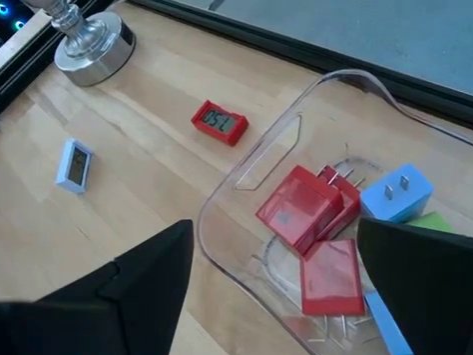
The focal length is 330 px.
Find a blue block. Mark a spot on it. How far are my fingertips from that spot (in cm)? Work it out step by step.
Where the fingertips would meet: pixel (281, 233), depth ≈ 10.9 cm
Blue block: pixel (393, 205), depth ≈ 23.0 cm
Ahead = object depth − fingertip depth = 23.0 − 10.9 = 12.1 cm
Right of the fingertips ≈ 9.2 cm
Down from the fingertips ≈ 0.1 cm
Straight-line distance = √(ahead² + right² + down²) = √(12.1² + 9.2² + 0.1²) = 15.2 cm
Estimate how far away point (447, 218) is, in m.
0.268
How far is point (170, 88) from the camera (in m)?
0.445
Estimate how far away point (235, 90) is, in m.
0.405
